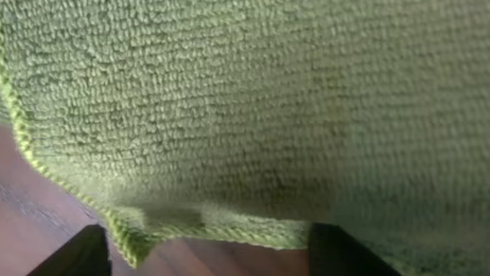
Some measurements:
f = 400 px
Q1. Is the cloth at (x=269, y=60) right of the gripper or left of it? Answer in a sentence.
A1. With the gripper as reference, the cloth at (x=269, y=60) sits to the right.

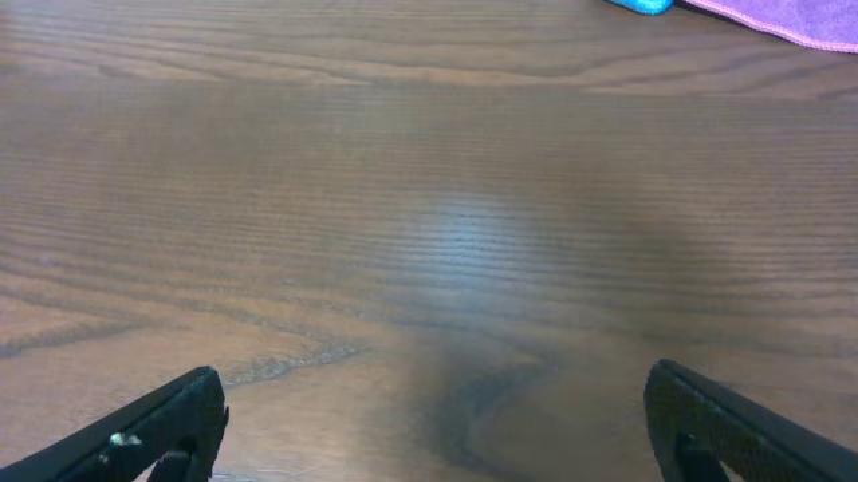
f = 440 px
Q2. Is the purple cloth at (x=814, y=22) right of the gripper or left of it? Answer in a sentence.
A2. With the gripper as reference, the purple cloth at (x=814, y=22) sits to the right.

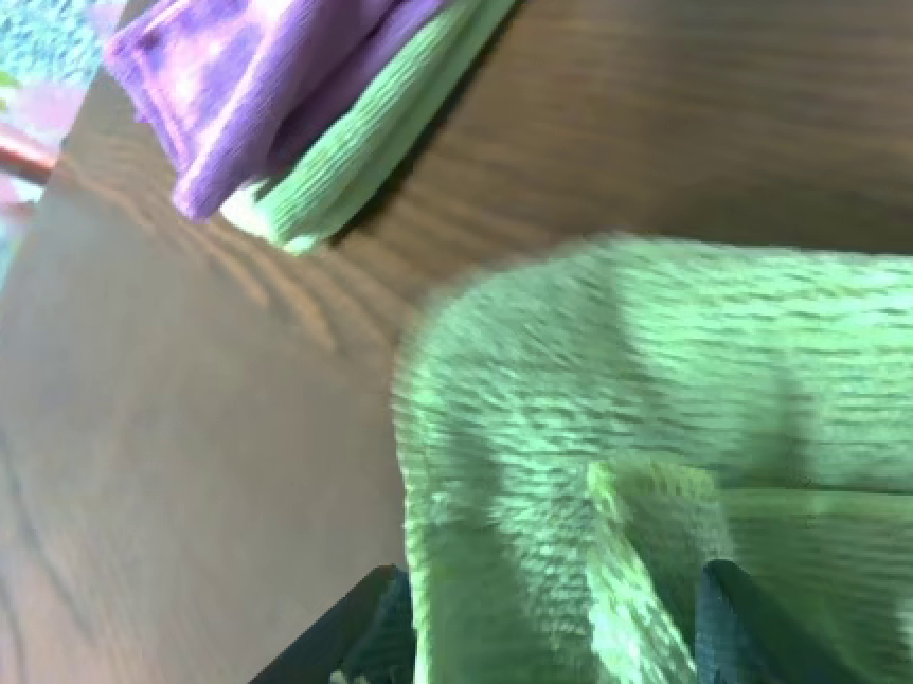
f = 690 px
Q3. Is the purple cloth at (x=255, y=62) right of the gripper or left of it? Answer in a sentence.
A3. With the gripper as reference, the purple cloth at (x=255, y=62) sits to the left.

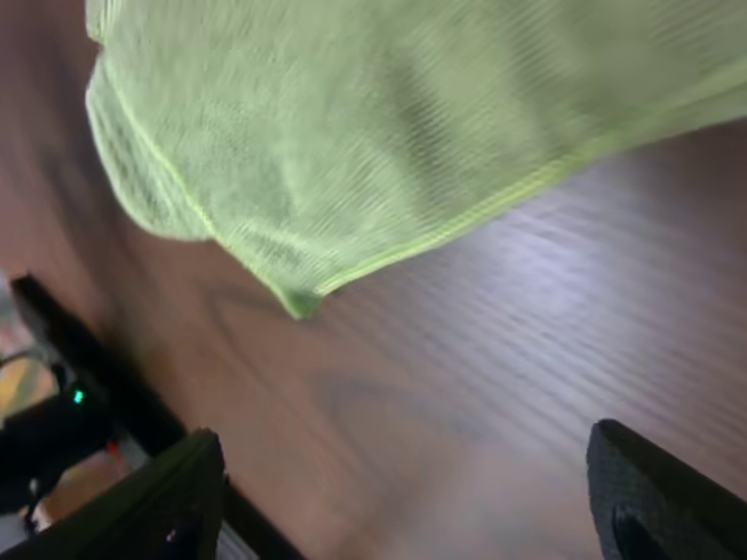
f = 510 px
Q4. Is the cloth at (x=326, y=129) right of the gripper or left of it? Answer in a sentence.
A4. With the gripper as reference, the cloth at (x=326, y=129) sits to the left.

